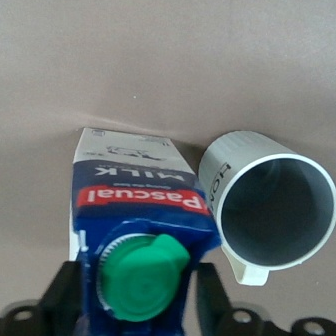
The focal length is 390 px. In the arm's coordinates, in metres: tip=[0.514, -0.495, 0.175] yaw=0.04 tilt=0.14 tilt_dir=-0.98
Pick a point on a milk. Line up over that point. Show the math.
Milk: pixel (134, 217)
Spot straight below the gripper: (137, 298)
Error right in the picture ≈ 0.000 m
Error up in the picture ≈ 0.039 m
Picture right, in the arm's axes = (cos(yaw), sin(yaw)) = (cos(0.04), sin(0.04)) = (0.999, 0.040)
Picture up, in the arm's axes = (-sin(yaw), cos(yaw)) = (-0.040, 0.999)
Move = error right * picture right + error up * picture up = 0.000 * (0.999, 0.040) + 0.039 * (-0.040, 0.999) = (-0.002, 0.039) m
Goal = tip + move = (0.514, -0.495) + (-0.002, 0.039) = (0.512, -0.456) m
Distance to move = sqrt((-0.002)^2 + 0.039^2) = 0.039 m
Lined up before moving (within 0.02 m)? 0.039 >= 0.02, so no
